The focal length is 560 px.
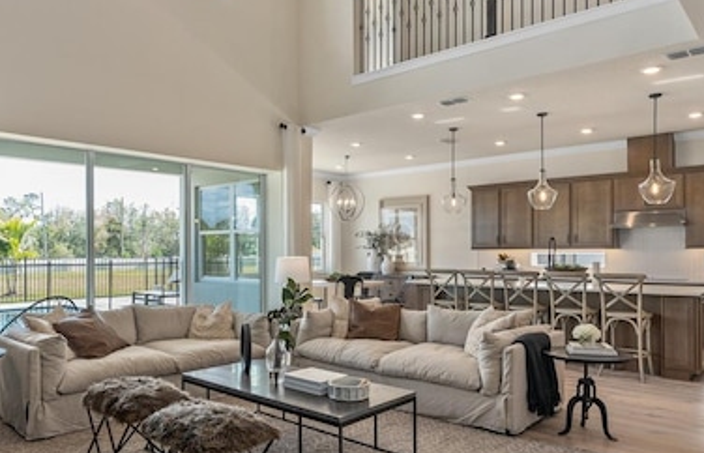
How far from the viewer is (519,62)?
5.17 meters

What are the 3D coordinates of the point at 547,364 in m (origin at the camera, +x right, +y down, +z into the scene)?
(1.48, 1.05, 4.26)

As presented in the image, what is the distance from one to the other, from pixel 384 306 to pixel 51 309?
121 inches

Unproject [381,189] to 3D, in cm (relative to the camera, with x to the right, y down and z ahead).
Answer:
(55, -70, 1107)

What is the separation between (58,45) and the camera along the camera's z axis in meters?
4.95

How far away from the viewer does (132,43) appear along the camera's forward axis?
217 inches

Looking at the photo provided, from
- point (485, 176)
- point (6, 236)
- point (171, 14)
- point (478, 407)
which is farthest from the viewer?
point (485, 176)

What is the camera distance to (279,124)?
6.94 metres

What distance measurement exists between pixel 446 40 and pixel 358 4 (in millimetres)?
1188

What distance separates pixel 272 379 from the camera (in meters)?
3.69

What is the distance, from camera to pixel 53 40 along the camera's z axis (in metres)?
4.92

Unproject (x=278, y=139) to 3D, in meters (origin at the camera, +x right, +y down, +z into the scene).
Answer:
(-0.93, -1.07, 6.95)

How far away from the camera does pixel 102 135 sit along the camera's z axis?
5228mm

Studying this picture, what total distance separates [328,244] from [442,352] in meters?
6.89

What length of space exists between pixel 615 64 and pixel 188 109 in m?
4.13

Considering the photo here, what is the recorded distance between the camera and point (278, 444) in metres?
3.72

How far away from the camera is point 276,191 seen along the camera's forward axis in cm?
709

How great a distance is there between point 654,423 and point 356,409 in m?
2.56

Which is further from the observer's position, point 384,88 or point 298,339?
point 384,88

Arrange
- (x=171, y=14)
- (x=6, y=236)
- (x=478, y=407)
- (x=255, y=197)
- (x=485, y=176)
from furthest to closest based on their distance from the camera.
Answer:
(x=485, y=176) > (x=255, y=197) > (x=171, y=14) > (x=6, y=236) > (x=478, y=407)

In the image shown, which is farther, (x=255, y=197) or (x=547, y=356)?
(x=255, y=197)

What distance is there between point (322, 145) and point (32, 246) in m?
4.31

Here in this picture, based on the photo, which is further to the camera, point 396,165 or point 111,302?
point 396,165
